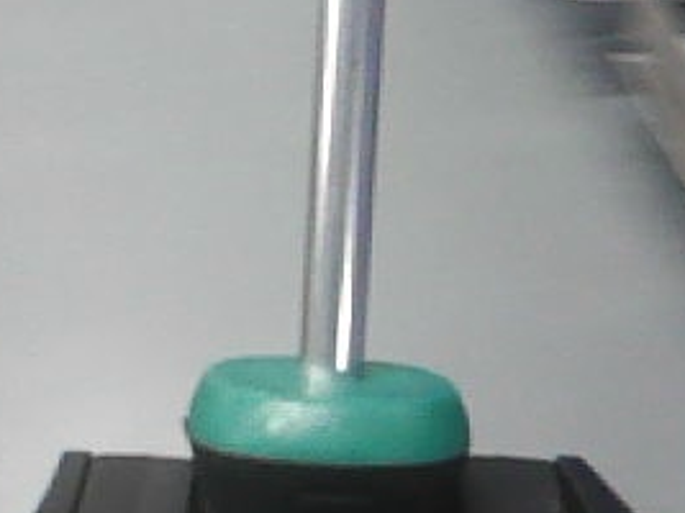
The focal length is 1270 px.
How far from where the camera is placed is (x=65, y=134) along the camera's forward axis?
1820 millimetres

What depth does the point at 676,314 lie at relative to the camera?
157.7 cm

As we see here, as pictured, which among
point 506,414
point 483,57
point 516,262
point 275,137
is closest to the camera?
point 506,414

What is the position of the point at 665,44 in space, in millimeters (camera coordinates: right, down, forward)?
(348, -229, 1370)

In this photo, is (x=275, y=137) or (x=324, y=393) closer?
(x=324, y=393)

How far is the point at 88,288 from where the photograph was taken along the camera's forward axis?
5.268 feet

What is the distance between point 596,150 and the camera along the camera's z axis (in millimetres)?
1799

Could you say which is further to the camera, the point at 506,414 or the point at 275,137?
the point at 275,137

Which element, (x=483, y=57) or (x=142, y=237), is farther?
(x=483, y=57)

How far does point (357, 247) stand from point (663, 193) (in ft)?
5.513

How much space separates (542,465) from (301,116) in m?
1.770

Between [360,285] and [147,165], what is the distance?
168.9cm

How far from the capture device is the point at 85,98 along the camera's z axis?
1.877 meters

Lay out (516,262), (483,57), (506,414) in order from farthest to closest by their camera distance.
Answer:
(483,57), (516,262), (506,414)

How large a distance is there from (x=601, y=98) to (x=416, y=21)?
1.097 feet

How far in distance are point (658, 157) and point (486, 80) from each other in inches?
11.30

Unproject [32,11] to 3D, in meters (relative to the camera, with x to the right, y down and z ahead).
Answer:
(-0.502, -0.397, 2.038)

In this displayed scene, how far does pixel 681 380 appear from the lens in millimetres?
1502

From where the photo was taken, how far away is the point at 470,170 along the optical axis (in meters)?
1.767

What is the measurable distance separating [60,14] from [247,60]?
0.332 meters

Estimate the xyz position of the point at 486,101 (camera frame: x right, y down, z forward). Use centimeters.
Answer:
(21.2, -23.1, 187.6)

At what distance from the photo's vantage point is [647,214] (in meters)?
1.701

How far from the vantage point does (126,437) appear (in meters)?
1.449
